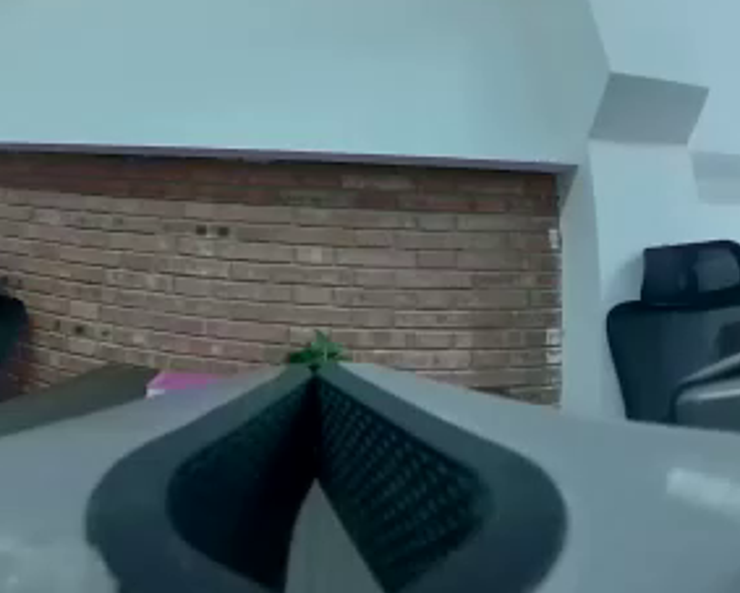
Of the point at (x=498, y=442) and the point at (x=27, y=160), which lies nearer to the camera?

That would be the point at (x=498, y=442).

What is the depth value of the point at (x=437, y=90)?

About 99.5 centimeters from the camera.

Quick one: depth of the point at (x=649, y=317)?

Looks like 96.0 centimeters.

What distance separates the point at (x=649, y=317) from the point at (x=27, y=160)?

~193.6 centimeters

